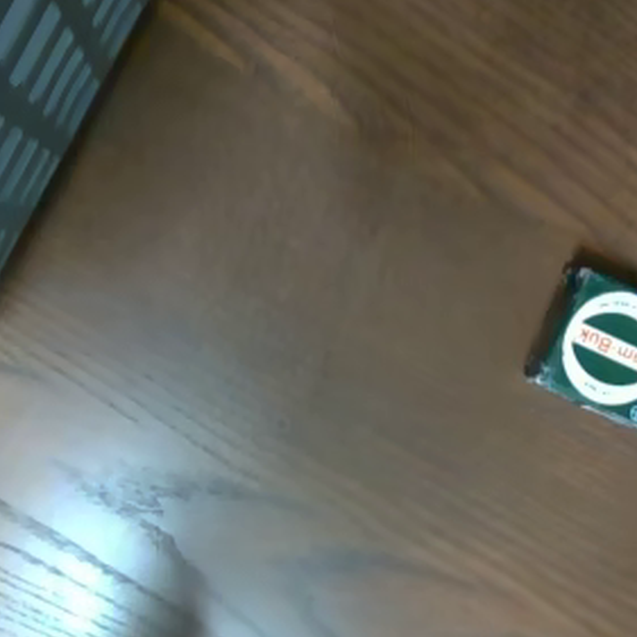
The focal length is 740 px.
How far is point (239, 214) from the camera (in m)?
0.365
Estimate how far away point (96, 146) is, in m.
0.355
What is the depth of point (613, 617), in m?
0.409
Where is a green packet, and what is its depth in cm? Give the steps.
Location: (606, 357)
Edges: (582, 404), (633, 290)
Apparent size = sqrt((633 - 582)^2 + (404 - 290)^2) = 125 px
Actual size: about 6.1 cm
Distance = focal length * actual size / apparent size = 740 * 6.1 / 125 = 36.1 cm
